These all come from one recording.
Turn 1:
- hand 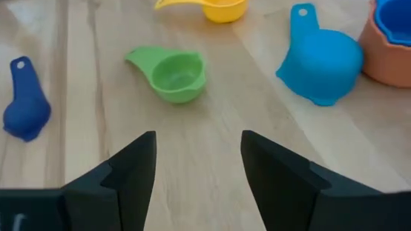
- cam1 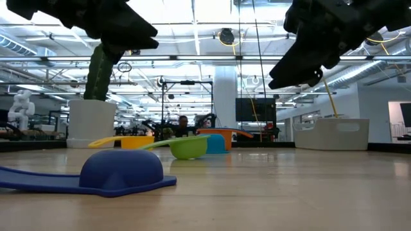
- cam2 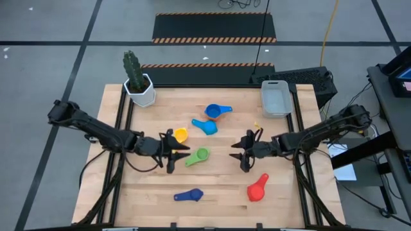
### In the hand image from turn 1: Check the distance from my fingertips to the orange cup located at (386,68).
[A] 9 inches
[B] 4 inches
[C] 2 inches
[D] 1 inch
A

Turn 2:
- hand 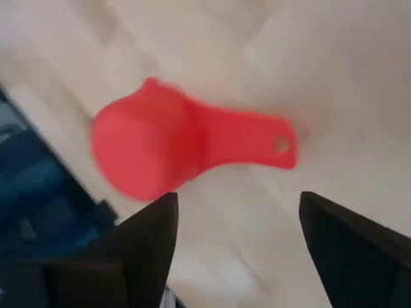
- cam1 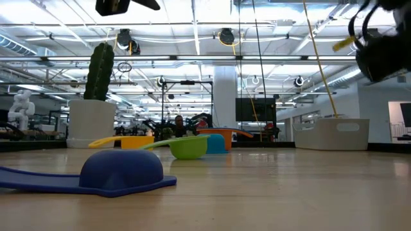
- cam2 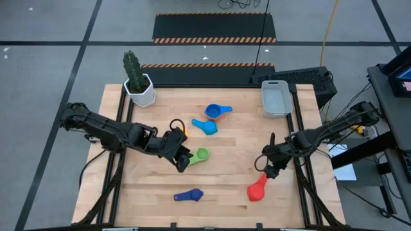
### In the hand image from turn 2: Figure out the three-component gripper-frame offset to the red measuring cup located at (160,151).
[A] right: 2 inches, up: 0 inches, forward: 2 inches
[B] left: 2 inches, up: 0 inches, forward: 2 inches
B

